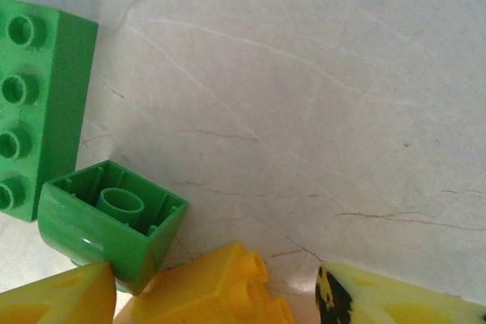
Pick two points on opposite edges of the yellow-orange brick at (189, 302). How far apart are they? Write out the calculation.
Physical size ≈ 4.6 cm
Edge pixels: (130, 302), (284, 302)
Size in pixels = 284 - 130 = 154 px
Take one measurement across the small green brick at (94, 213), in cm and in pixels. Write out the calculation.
Physical size ≈ 3.9 cm
Edge pixels: (44, 187), (166, 252)
Size in pixels = √((166 - 44)² + (252 - 187)²) = 138 px
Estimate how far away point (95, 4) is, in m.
0.109
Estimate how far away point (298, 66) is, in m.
0.098
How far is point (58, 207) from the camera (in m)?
0.089
